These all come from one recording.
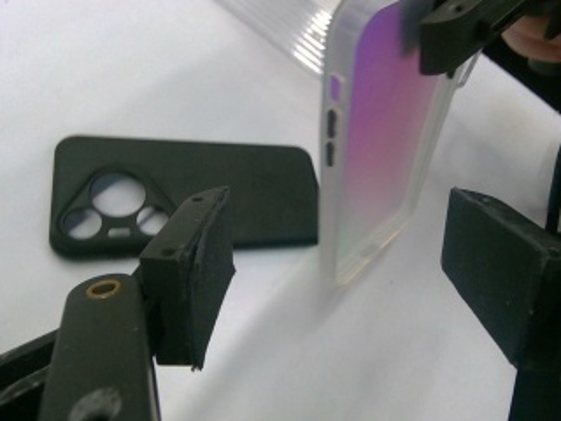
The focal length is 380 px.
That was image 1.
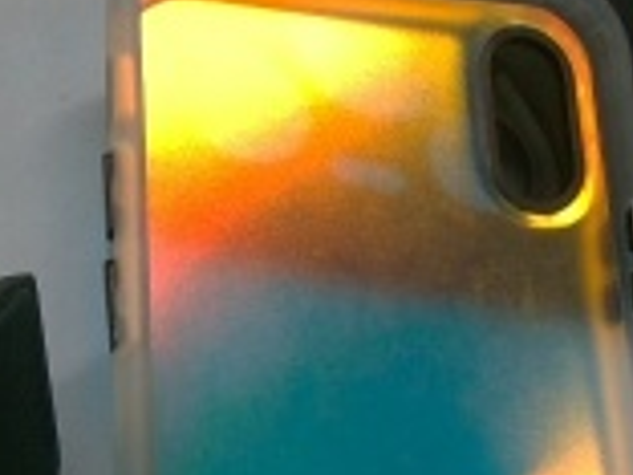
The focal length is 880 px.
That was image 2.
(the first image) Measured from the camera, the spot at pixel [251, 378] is 0.21 m away.
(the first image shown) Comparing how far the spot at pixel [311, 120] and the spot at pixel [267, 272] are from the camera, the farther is the spot at pixel [311, 120].
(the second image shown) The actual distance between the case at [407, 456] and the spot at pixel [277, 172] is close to 0.04 m.
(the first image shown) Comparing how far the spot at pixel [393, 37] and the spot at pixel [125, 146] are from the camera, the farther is the spot at pixel [125, 146].
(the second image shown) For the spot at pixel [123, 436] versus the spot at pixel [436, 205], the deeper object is the spot at pixel [436, 205].
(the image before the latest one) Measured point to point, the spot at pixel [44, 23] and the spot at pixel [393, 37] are 0.26 m apart.
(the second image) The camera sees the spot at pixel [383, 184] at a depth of 0.13 m.
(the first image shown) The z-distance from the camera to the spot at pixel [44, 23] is 0.27 m.
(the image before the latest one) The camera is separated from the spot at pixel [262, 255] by 0.24 m.
